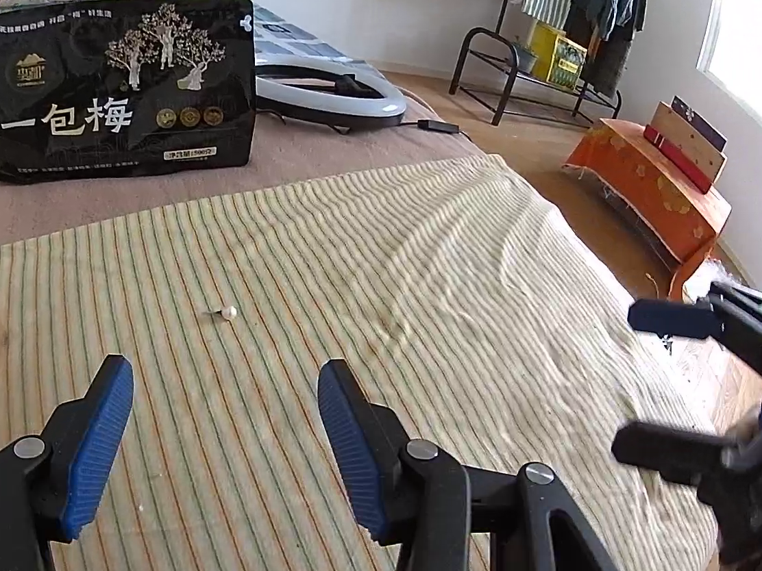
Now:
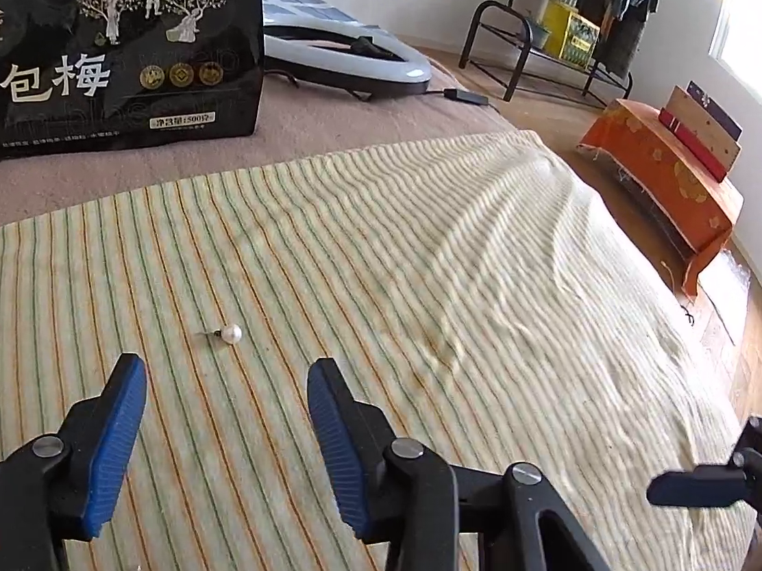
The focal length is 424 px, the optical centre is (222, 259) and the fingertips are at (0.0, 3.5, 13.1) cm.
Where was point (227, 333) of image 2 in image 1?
[226, 312]
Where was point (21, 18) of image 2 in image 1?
[59, 66]
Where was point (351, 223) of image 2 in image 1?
[323, 234]
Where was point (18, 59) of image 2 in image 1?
[57, 100]
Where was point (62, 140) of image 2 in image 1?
[91, 167]
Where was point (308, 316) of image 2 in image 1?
[287, 302]
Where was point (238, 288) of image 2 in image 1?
[234, 281]
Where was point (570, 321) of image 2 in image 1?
[512, 311]
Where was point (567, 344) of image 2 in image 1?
[507, 329]
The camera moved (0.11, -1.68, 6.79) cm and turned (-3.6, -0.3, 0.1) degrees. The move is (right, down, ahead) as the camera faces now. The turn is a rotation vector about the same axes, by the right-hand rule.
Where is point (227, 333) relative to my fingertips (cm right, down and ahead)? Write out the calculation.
In image 1: (226, 312)
Lens distortion: small
With the camera's turn undone = (226, 312) rotated by (3.6, 0.3, -0.1) degrees = (228, 285)
Disparity in y = 285 - 333 = -48 px
Pixels from centre = 285 - 259 = 26 px
Depth = (focal length * move down - pixels from centre * move ahead) / disparity = (424 * (-1.68) - 26 * 6.79) / (-48) = (-712.32 - 176.54) / (-48) = -888.86 / (-48) = 18.5 cm
Right of the camera = (x - centre x) * depth / focal length = (227 - 222) * 18.5 / 424 = 0.2 cm
Down from the camera = (y - centre y) * depth / focal length = (333 - 259) * 18.5 / 424 = 3.2 cm
Offset = (right, down, depth) - fingertips = (0.2, 3.2, 18.5) - (0.0, 3.5, 13.1) = (0.2, -0.3, 5.4) cm
Is that point where the fingertips would close? no
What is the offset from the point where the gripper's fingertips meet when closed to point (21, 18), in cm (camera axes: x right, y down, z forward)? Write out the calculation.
In image 1: (59, 66)
Lens distortion: too large to triangulate
Depth: about 22.2 cm
Right of the camera: about -13.2 cm
Down from the camera: about -15.9 cm
Offset = (right, down, depth) - fingertips = (-13.2, -15.9, 22.2) - (0.0, 3.5, 13.1) = (-13.2, -19.4, 9.1) cm
Is that point where the fingertips would close? no
